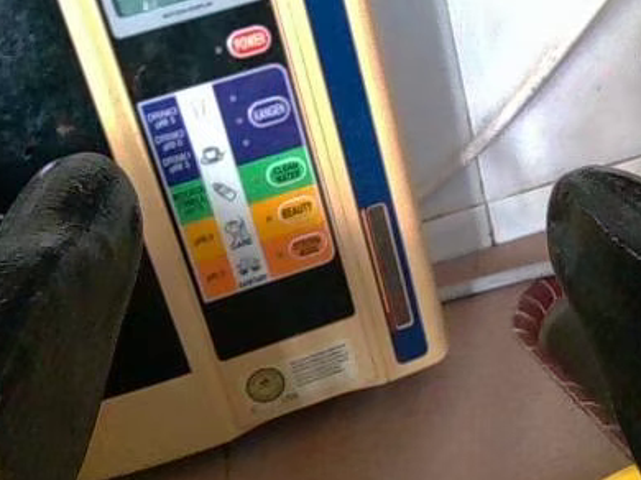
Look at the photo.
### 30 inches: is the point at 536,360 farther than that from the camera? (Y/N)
N

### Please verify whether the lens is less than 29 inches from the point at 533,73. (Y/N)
Y

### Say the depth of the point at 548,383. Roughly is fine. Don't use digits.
fourteen inches

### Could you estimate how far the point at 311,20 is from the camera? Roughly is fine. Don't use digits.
twelve inches

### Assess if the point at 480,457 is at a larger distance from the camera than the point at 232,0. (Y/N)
Y

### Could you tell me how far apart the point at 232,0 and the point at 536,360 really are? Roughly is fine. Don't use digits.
ten inches

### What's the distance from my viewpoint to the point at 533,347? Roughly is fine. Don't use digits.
sixteen inches

